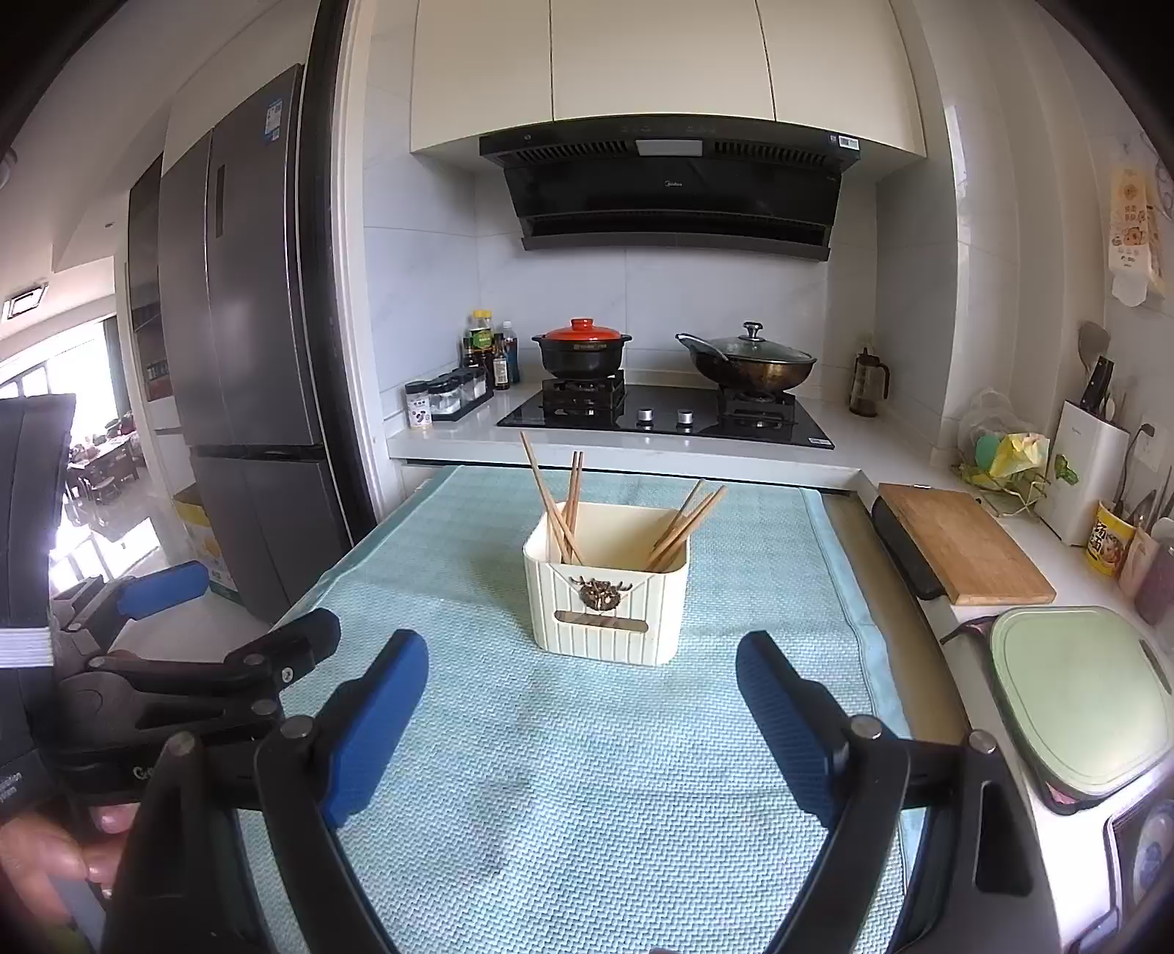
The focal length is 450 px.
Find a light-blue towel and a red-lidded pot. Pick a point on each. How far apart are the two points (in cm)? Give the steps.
Light-blue towel: pixel (556, 803), depth ≈ 32.1 cm
Red-lidded pot: pixel (580, 352), depth ≈ 103.8 cm
Difference in the image plane ≈ 62.0 cm
Depth difference = 103.8 − 32.1 = 71.7 cm
Straight-line distance = √(difference in the image plane² + depth difference²) = √(62.0² + 71.7²) = 94.8 cm
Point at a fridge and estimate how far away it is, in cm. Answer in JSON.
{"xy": [230, 282], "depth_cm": 83.0}
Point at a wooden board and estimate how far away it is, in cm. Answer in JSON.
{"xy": [952, 514], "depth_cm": 54.9}
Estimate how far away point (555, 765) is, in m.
0.356
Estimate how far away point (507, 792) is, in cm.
32.7
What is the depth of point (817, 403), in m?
1.188
